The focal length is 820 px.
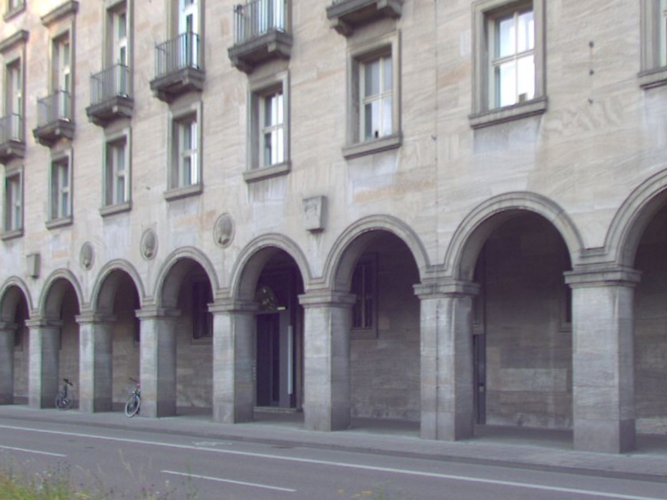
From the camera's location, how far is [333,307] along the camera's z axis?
64.4 feet

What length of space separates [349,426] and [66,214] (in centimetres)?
1533

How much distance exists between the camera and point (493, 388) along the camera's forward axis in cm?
2014

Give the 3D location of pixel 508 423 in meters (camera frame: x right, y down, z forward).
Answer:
(4.33, 4.15, 19.70)

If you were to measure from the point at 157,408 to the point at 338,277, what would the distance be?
317 inches

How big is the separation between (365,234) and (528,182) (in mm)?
4400

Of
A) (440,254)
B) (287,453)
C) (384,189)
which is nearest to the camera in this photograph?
(287,453)

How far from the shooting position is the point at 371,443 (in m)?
16.9

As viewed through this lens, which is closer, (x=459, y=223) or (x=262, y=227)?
(x=459, y=223)

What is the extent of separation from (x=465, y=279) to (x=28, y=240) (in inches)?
759

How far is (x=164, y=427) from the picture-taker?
22091 mm

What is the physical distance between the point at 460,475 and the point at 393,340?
9757mm

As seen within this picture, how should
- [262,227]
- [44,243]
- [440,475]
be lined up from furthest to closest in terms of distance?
[44,243], [262,227], [440,475]

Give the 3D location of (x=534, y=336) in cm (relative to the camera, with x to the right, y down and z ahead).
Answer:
(485, 203, 1949)

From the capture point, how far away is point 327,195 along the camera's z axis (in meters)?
20.0

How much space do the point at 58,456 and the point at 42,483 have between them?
456 cm

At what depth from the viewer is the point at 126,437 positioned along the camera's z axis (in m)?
20.4

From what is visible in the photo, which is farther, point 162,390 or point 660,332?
point 162,390

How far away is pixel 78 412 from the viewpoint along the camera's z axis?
29019 millimetres

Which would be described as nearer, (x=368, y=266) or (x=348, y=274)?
(x=348, y=274)

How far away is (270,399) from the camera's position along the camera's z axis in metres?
26.3

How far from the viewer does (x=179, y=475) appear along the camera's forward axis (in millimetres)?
12227

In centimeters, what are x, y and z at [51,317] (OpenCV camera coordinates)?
(-1025, 242, 2988)
